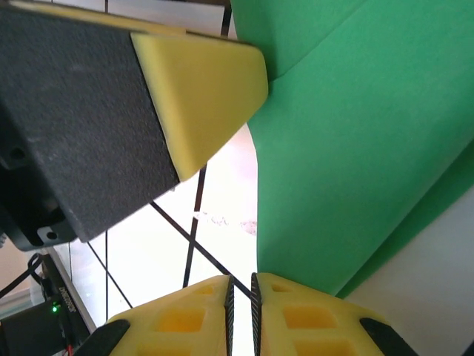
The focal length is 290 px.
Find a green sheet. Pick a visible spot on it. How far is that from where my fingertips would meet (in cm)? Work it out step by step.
Where the fingertips would meet: at (243, 289), depth ≈ 9.3 cm
Green sheet: at (361, 126), depth ≈ 7.4 cm
Ahead = object depth - fingertip depth = 7.4 - 9.3 = -1.9 cm
Right of the fingertips ≈ 2.9 cm
Down from the fingertips ≈ -4.8 cm
Total distance = √(ahead² + right² + down²) = √((-1.9)² + 2.9² + (-4.8)²) = 5.9 cm
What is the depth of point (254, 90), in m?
0.084
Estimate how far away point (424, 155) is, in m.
0.065
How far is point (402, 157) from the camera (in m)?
0.068
